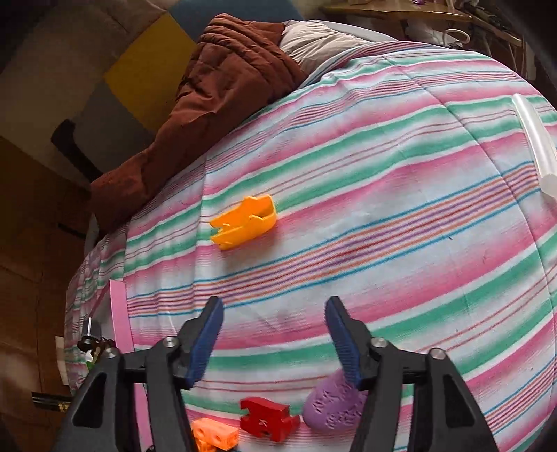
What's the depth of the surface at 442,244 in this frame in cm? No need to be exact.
12 centimeters
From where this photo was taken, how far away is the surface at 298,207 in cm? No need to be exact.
19 centimeters
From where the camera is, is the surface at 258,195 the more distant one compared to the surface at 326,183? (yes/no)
yes
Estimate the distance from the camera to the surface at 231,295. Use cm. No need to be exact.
19 centimeters
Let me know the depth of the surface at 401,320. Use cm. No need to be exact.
12 centimeters
